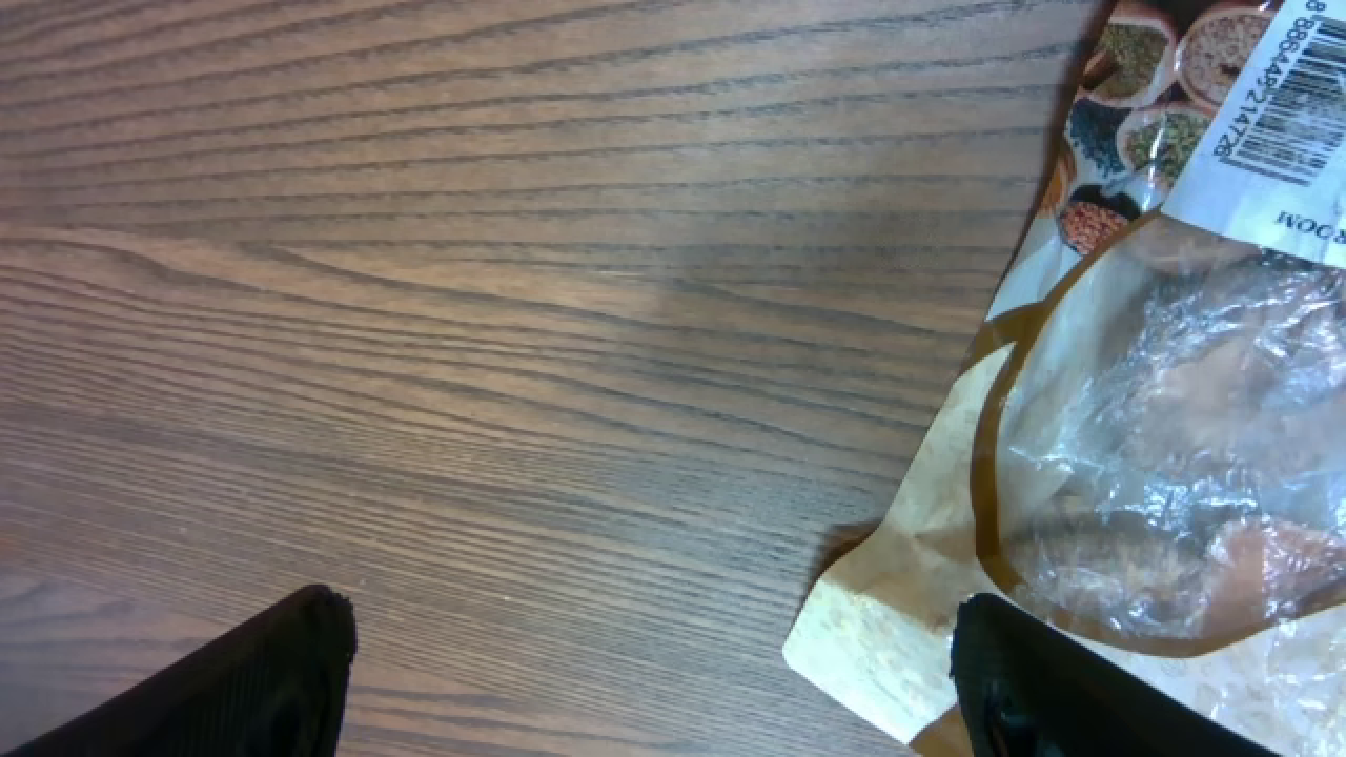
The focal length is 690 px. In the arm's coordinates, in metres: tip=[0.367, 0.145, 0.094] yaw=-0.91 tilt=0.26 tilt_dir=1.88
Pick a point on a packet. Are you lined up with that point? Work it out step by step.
Packet: at (1124, 490)
Where the gripper would land: (757, 383)
Gap right in the image ≈ 0.085 m
Gap up in the image ≈ -0.011 m
Image right, in the arm's axes = (cos(yaw), sin(yaw)) = (cos(-0.91), sin(-0.91)) = (0.614, -0.790)
Image up, in the arm's axes = (-sin(yaw), cos(yaw)) = (0.790, 0.614)
Move = gap right × image right + gap up × image up = 0.085 × (0.614, -0.790) + (-0.011) × (0.790, 0.614) = (0.043, -0.074) m
Target = tip + move = (0.367, 0.145) + (0.043, -0.074) = (0.410, 0.071) m
Distance to move = √(0.043² + (-0.074)²) = 0.086 m
Lined up (within 0.02 m)? 0.086 ≥ 0.02, so no
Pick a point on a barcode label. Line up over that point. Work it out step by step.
Barcode label: at (1277, 165)
Where the gripper would land: (757, 383)
Gap right in the image ≈ 0.091 m
Gap up in the image ≈ 0.060 m
Image right, in the arm's axes = (cos(yaw), sin(yaw)) = (cos(-0.91), sin(-0.91)) = (0.614, -0.790)
Image up, in the arm's axes = (-sin(yaw), cos(yaw)) = (0.790, 0.614)
Move = gap right × image right + gap up × image up = 0.091 × (0.614, -0.790) + 0.060 × (0.790, 0.614) = (0.103, -0.035) m
Target = tip + move = (0.367, 0.145) + (0.103, -0.035) = (0.470, 0.110) m
Distance to move = √(0.103² + (-0.035)²) = 0.109 m
Lined up before moving (within 0.02 m)? 0.109 ≥ 0.02, so no
